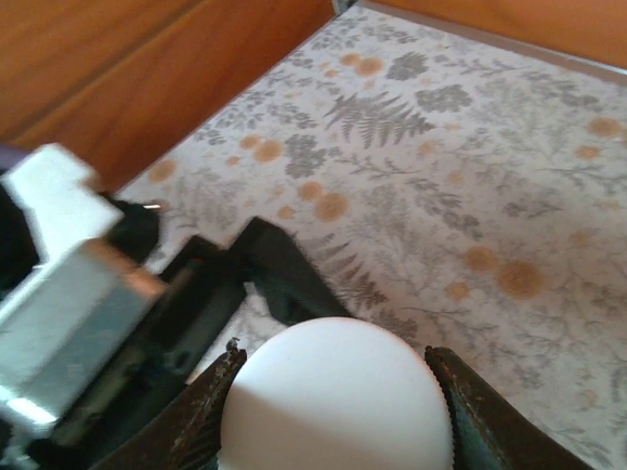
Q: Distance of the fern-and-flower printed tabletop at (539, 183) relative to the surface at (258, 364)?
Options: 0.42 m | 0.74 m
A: 0.42 m
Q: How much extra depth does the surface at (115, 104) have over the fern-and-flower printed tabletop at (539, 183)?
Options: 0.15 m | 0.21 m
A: 0.21 m
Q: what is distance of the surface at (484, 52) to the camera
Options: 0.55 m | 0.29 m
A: 0.55 m
